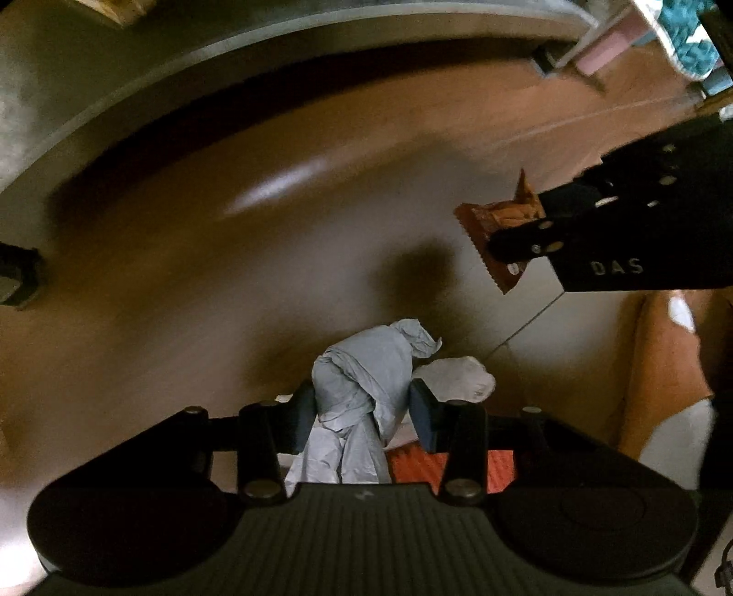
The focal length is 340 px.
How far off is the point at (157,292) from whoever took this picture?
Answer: Roughly 0.192 m.
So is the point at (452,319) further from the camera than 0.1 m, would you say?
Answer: Yep.
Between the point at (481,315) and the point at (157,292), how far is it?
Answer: Roughly 0.227 m.
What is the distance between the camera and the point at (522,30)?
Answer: Roughly 0.221 m.
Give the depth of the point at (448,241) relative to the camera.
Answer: Roughly 0.243 m.
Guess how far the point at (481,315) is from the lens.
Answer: Roughly 0.246 m.
